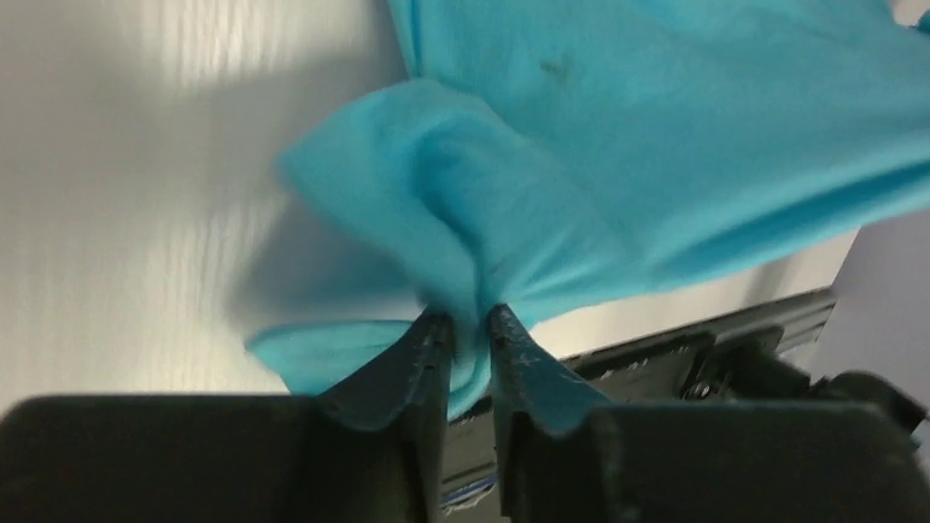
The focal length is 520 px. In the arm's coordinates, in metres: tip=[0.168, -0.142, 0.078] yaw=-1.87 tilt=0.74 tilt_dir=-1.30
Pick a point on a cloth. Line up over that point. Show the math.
Cloth: pixel (673, 109)
Spot straight below the gripper: (467, 307)
Offset right in the image ≈ 0.128 m
Offset up in the image ≈ 0.032 m
Image right, in the arm's axes = (cos(yaw), sin(yaw)) = (cos(-1.87), sin(-1.87)) = (-0.295, -0.956)
Image up, in the arm's axes = (-sin(yaw), cos(yaw)) = (0.956, -0.295)
Move = offset right * image right + offset up * image up = 0.128 * (-0.295, -0.956) + 0.032 * (0.956, -0.295) = (-0.007, -0.132) m
Goal = tip + move = (0.168, -0.142) + (-0.007, -0.132) = (0.161, -0.274) m
Length of the move = sqrt((-0.007)^2 + (-0.132)^2) = 0.132 m
Lined up before moving (within 0.02 m)? 0.132 >= 0.02, so no
